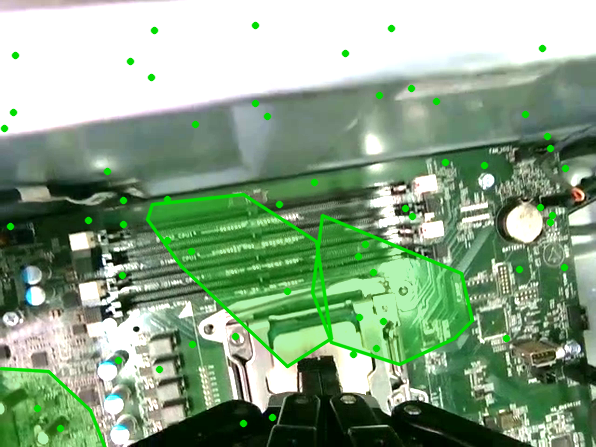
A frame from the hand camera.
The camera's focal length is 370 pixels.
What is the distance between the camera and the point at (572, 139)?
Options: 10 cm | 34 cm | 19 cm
19 cm
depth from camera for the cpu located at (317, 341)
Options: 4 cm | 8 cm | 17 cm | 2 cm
17 cm
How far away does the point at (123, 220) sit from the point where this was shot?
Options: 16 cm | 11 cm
16 cm
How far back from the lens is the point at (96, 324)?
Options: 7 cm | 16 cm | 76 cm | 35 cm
16 cm
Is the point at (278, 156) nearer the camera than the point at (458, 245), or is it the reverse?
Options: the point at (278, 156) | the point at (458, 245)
the point at (278, 156)
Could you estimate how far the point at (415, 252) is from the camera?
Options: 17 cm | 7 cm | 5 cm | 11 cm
17 cm
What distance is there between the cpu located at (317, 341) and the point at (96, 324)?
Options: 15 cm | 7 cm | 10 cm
10 cm
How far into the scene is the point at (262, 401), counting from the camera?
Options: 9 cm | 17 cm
17 cm
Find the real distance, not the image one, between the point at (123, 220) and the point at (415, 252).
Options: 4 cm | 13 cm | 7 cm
13 cm
